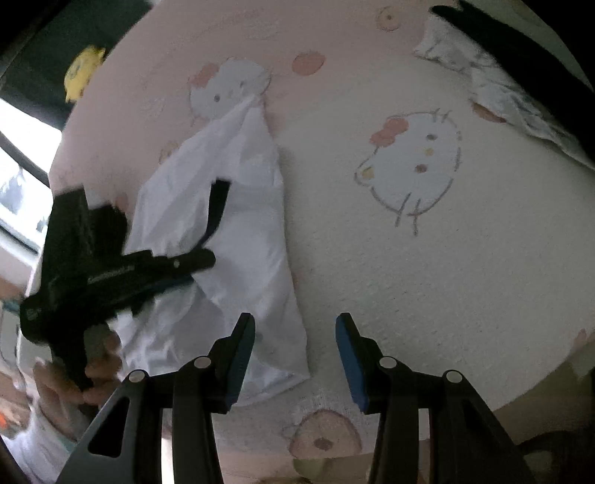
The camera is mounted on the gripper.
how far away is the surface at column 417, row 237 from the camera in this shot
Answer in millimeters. Looks like 154 mm.
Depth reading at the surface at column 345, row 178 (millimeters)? Looks like 203 mm.
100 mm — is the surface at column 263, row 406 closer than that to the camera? no
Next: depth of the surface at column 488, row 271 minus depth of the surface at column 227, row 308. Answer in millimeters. Close to -52 mm.
